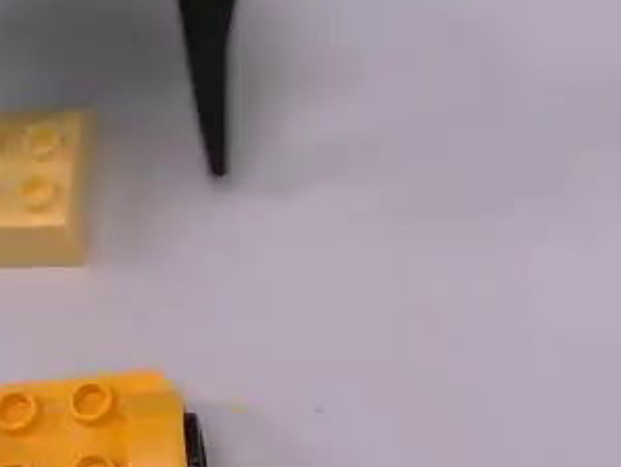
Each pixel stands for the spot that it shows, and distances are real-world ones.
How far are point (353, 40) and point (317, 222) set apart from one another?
0.231 feet

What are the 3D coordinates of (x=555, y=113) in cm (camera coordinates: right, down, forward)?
(7.3, -3.5, 25.3)

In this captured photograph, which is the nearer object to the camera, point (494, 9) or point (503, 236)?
point (503, 236)

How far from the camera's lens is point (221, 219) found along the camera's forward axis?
0.740 feet

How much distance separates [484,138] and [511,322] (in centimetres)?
6.1

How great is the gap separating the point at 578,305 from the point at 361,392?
0.063m

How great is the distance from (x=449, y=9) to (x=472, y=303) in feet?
0.359

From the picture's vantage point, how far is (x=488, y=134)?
9.73 inches

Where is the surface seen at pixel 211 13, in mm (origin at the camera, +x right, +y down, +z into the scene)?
(-24, -52, 200)

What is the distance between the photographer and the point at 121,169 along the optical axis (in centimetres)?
23.4

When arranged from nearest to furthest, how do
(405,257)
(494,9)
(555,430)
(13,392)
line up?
(13,392)
(555,430)
(405,257)
(494,9)

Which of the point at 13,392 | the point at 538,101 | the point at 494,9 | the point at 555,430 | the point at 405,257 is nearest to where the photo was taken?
the point at 13,392

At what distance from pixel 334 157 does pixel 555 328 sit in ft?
0.255

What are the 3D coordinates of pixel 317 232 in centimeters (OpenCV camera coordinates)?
(0.2, 0.0, 22.5)

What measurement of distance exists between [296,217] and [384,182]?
1.09 inches

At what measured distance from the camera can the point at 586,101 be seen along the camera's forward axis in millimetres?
257

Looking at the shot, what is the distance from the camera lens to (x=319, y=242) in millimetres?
223

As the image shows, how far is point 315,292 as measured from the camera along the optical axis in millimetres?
214

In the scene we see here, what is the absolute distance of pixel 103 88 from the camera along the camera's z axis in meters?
0.250

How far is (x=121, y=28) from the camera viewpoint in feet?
0.870

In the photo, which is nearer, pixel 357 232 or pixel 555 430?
pixel 555 430

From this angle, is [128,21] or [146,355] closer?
[146,355]

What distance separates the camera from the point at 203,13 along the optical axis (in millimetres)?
199
